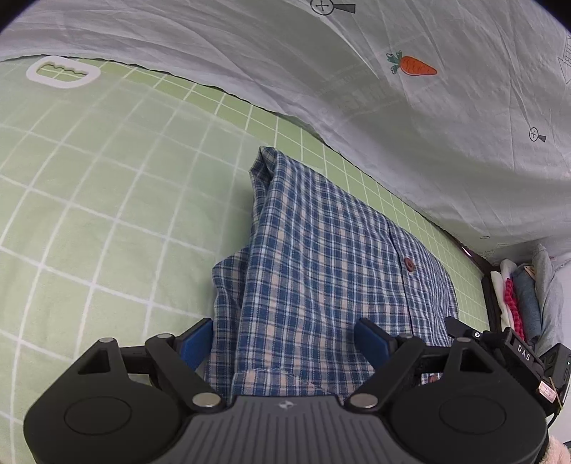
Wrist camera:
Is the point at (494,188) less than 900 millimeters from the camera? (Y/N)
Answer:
Y.
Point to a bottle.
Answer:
Not in this picture.
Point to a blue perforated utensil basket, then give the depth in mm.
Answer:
Not found.
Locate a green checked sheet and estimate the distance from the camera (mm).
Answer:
(107,214), 144 millimeters
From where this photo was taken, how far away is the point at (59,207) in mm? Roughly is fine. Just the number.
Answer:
123
